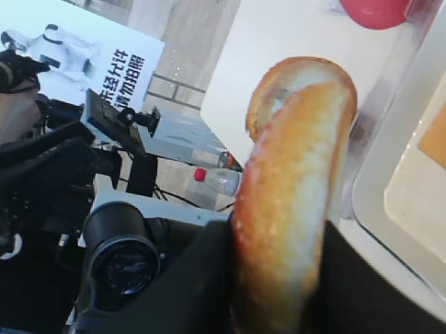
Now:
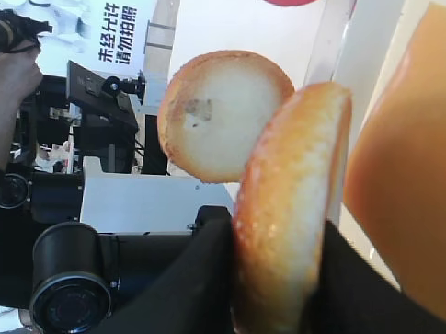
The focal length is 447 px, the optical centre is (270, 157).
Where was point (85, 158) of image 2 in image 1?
[97, 175]
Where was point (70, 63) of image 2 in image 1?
[89, 90]
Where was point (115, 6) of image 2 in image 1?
[124, 54]
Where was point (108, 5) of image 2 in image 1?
[118, 51]
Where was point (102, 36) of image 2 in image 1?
[106, 79]
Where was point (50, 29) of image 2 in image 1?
[56, 66]
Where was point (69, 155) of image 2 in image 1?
hidden
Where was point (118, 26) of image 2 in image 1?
[123, 72]
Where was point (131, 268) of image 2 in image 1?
[178, 246]
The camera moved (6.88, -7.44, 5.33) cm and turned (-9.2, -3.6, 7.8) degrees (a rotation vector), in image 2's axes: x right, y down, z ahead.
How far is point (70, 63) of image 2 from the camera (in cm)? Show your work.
Same point in image 1: (89, 90)
Lens distortion: small
Without the rotation = (89, 90) rotated by (9.2, 3.6, -7.8) degrees = (103, 41)
Disparity in x = 103 - 70 = 33 px
Pixels from centre = 103 - 270 = -167 px
Depth = (focal length · move right - pixels from centre · move ahead) / disparity = (447 · 6.88 - (-167) · 5.33) / 33 = (3075.36 - (-890.11)) / 33 = 3965.47 / 33 = 120.2 cm
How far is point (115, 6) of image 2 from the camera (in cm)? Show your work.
Same point in image 1: (124, 54)
Lens distortion: small
Without the rotation = (124, 54) rotated by (9.2, 3.6, -7.8) degrees = (130, -2)
Disparity in x = 130 - 115 = 15 px
Pixels from centre = 130 - 270 = -140 px
Depth = (focal length · move right - pixels from centre · move ahead) / disparity = (447 · 6.88 - (-140) · 5.33) / 15 = (3075.36 - (-746.2)) / 15 = 3821.56 / 15 = 254.8 cm
